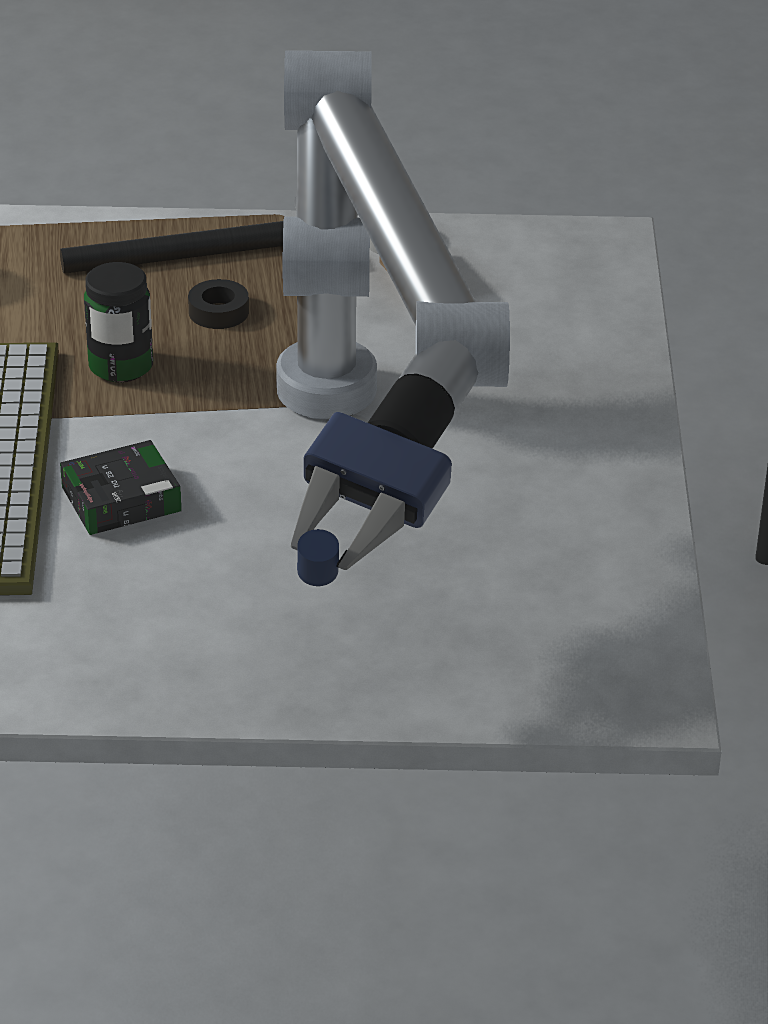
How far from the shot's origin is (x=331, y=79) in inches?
88.79

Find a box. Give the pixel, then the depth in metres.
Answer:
(120, 487), 2.226 metres

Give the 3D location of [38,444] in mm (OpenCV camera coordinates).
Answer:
(-308, -60, 2298)

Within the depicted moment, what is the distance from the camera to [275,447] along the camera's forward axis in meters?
2.324

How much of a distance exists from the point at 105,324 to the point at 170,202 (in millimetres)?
1988

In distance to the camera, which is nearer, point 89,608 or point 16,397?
point 89,608

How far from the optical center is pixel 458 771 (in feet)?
10.629

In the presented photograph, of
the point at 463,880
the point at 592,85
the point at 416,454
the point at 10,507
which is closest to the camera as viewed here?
the point at 416,454

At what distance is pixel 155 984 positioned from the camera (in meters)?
2.956

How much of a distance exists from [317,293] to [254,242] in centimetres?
29.5

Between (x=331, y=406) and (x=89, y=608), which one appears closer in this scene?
(x=89, y=608)

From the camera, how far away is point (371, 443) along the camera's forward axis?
2055 millimetres

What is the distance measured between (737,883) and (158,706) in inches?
48.87

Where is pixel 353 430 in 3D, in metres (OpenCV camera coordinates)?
(-0.024, -0.065, 2.063)

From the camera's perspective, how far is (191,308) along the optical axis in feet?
8.117

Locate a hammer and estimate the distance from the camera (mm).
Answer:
(174, 246), 2549 mm

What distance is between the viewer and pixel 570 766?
2032 millimetres

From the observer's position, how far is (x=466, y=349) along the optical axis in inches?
83.45

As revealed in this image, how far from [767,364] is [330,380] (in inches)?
68.38
